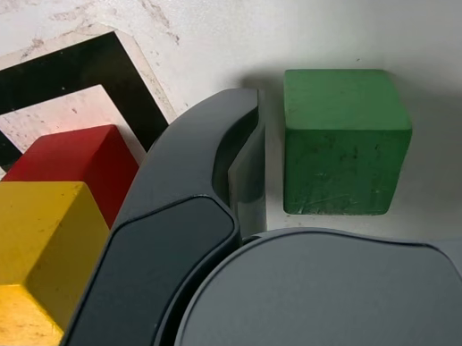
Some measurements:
Suppose the image were accidentally flipped horizontally. Would the green cube at (x=347, y=120) then show up to the left or right of the yellow cube at (x=38, y=233)? Left.
Split the photo with one vertical cut so the green cube at (x=347, y=120) and the yellow cube at (x=38, y=233) land in different parts: is the yellow cube at (x=38, y=233) in the right or left part? Left.
